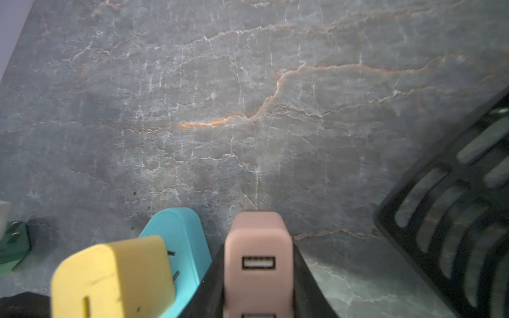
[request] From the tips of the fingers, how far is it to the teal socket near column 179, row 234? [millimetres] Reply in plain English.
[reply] Looks like 55 millimeters.
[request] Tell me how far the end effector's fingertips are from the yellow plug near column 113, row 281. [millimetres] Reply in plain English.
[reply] The fingertips are 63 millimeters from the yellow plug near column 113, row 281.
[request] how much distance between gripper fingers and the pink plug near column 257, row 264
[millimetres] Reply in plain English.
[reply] About 30 millimeters straight-line.
